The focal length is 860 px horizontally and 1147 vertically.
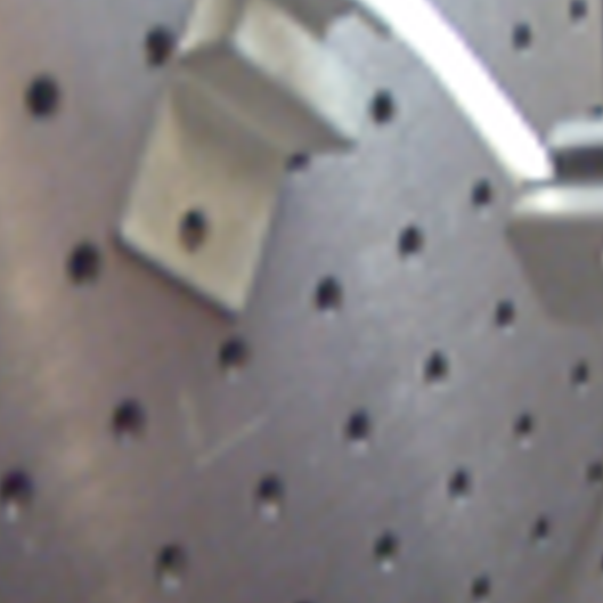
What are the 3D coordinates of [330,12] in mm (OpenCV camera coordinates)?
(5, -41, 160)

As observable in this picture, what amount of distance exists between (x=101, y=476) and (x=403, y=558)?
0.251ft

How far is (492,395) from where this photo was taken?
0.694 feet

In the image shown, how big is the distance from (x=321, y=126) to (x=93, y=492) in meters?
0.067

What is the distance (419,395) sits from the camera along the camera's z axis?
19.9 cm

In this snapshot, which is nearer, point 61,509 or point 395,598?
point 61,509

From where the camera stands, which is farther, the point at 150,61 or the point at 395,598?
the point at 395,598

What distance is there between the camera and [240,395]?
17.3cm

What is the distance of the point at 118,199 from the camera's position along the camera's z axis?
0.157 m

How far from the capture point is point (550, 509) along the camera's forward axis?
22.6cm

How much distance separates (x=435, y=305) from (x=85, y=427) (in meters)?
0.086

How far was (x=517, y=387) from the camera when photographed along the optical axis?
0.216m

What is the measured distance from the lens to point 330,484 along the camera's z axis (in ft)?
0.612

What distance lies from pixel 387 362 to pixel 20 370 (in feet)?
0.271

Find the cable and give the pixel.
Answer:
[419,28]

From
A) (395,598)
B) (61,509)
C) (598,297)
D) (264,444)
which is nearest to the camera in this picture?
(598,297)

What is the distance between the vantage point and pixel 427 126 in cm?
19.6

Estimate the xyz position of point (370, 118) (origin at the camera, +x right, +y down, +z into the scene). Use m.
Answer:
(0.016, -0.032, 0.195)

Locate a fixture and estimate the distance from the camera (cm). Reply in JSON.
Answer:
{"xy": [256, 61], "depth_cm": 14.0}
